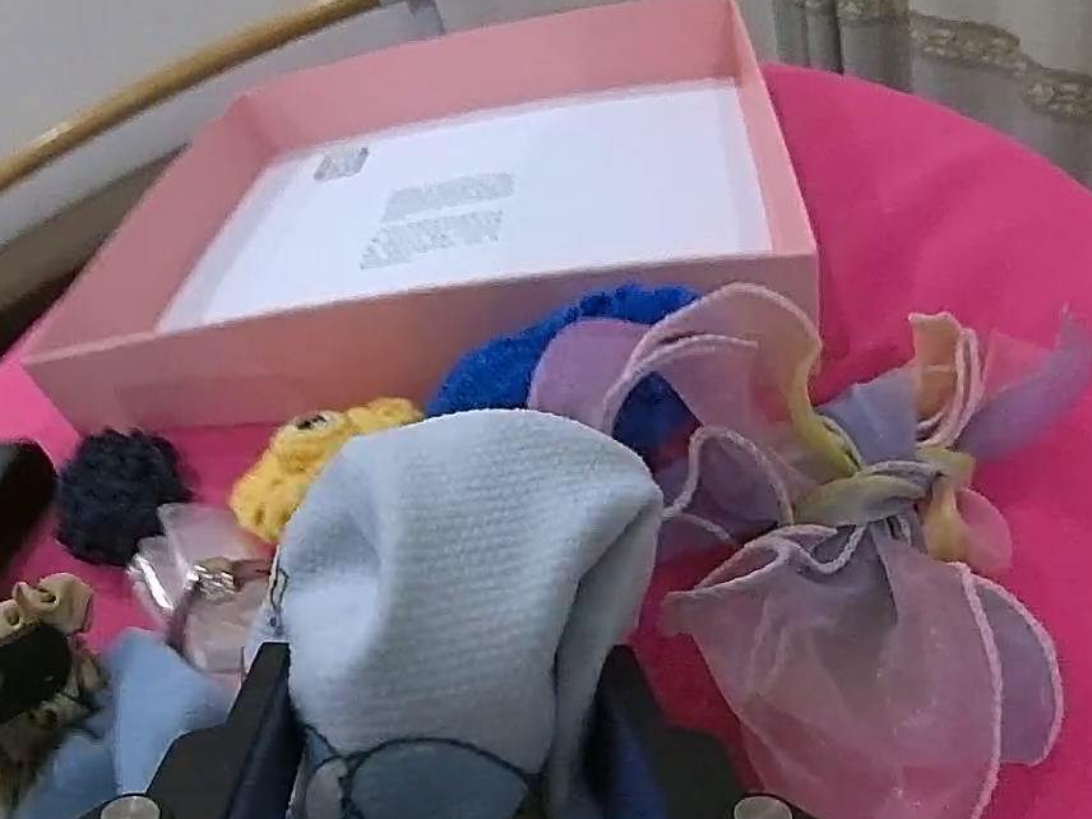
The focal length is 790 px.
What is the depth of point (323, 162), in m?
0.416
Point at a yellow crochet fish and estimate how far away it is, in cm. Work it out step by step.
Location: (274, 484)
Edges: (237, 519), (378, 398)
Size in the image = √((378 - 237)² + (519 - 398)²) = 186 px
Physical size ≈ 5.2 cm
Distance = focal length · physical size / size in the image = 790 · 5.2 / 186 = 22.1 cm
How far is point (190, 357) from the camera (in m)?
0.259
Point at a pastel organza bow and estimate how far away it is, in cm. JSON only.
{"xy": [884, 680], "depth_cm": 11.9}
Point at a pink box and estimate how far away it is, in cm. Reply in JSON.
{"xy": [565, 98], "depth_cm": 37.8}
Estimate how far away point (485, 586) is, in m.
0.100
